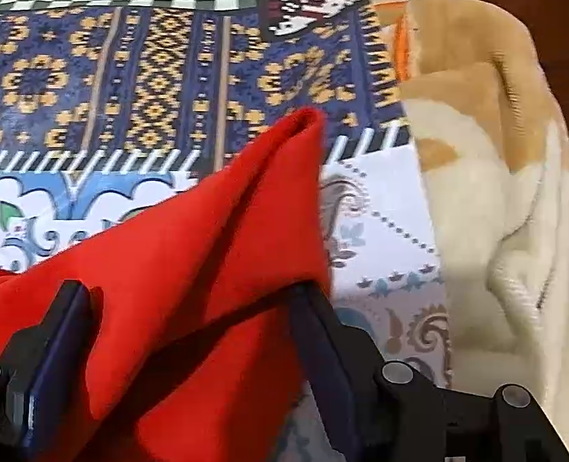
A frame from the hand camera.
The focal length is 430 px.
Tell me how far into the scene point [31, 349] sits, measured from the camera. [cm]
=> 7.6 centimeters
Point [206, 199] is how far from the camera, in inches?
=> 4.4 inches
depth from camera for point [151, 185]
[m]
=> 0.198 meters
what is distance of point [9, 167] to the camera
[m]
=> 0.194 meters
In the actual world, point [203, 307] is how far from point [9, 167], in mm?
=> 163 millimeters
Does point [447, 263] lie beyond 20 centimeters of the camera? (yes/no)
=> no
